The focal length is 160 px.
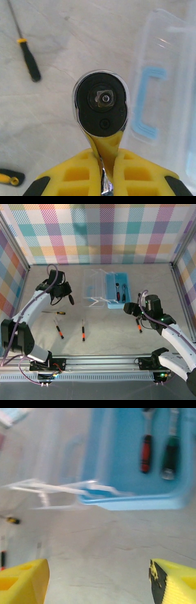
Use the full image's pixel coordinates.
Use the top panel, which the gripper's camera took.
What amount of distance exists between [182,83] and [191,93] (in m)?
0.030

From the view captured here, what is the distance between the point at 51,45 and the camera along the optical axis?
0.247 m

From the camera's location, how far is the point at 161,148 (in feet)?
0.956

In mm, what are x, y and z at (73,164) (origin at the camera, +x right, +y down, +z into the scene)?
(-11, 30, 73)

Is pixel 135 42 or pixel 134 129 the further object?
pixel 135 42

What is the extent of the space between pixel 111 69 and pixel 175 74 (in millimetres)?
140

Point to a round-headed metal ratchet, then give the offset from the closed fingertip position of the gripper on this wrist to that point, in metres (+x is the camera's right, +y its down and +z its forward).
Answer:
(101, 104), offset (-0.003, -0.033, -0.021)

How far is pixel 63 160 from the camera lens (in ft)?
0.780

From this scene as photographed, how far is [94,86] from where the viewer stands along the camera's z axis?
0.231 ft

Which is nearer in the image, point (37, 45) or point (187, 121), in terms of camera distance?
point (37, 45)

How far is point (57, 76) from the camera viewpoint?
0.246 metres

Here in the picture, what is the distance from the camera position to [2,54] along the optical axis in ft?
0.736

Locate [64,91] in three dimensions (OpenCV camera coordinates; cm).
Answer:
(-5.1, -1.0, 24.7)

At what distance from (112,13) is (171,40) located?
135mm

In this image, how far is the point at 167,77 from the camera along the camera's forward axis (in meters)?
0.308

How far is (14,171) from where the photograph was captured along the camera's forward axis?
21.1 cm

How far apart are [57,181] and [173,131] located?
0.958 ft

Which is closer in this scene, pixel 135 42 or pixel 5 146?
pixel 5 146
